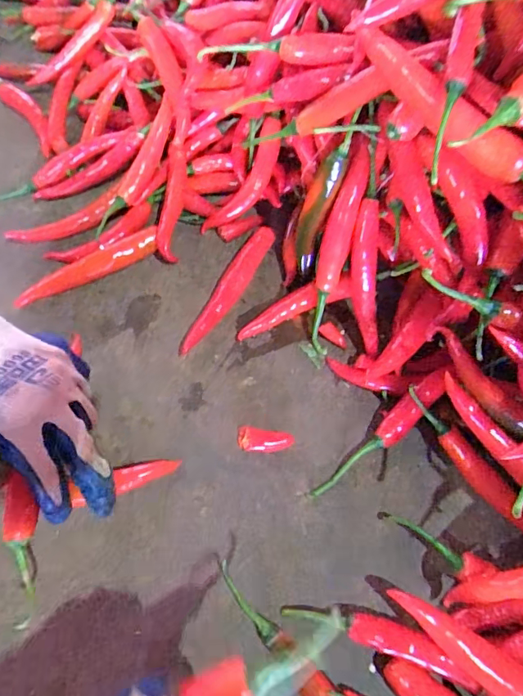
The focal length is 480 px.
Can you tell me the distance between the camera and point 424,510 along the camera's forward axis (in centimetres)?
34.7

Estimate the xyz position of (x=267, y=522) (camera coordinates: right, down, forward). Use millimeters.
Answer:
(4, 125, 345)

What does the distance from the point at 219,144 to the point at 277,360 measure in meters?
0.235

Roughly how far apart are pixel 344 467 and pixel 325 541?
0.176ft

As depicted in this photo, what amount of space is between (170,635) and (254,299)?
0.862 feet

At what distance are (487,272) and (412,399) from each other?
0.105 m

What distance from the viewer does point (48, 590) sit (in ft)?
1.064

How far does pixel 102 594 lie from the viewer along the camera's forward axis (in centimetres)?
32.4

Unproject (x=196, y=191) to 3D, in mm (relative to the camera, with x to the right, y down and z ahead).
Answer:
(-64, -154, 471)

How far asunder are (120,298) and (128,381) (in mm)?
80

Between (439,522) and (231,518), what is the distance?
0.148 metres

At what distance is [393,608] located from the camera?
1.036ft

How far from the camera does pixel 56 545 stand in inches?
13.33

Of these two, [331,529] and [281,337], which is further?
[281,337]

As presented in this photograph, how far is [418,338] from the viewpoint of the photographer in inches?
14.14

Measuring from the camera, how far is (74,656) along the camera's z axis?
1.005 feet

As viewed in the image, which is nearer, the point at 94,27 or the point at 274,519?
the point at 274,519

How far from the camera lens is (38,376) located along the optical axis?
0.300 meters

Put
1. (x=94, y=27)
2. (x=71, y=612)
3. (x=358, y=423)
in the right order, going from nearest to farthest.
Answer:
1. (x=71, y=612)
2. (x=358, y=423)
3. (x=94, y=27)

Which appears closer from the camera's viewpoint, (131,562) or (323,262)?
(131,562)

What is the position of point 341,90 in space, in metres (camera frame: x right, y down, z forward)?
(0.055, -0.178, 0.330)

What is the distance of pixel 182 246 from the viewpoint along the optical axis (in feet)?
1.510

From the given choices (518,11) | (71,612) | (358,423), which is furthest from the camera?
(358,423)
